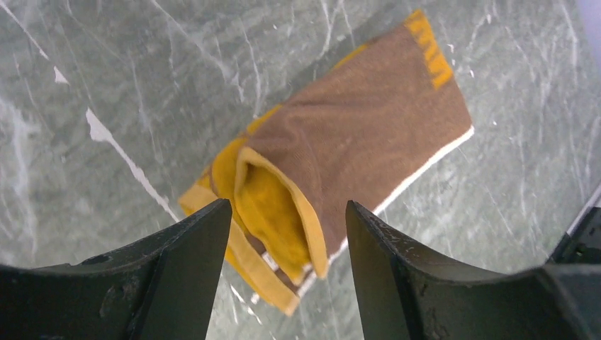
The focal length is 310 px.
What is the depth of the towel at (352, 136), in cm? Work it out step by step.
Real size ≈ 25.3 cm
Edges: (227, 261), (439, 50)
Apparent size = √((439 - 227)² + (261 - 50)²) = 299 px
Depth = focal length · real size / apparent size = 310 · 25.3 / 299 = 26.2 cm
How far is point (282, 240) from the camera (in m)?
0.232
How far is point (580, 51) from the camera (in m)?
0.446
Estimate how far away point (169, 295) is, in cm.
8.3
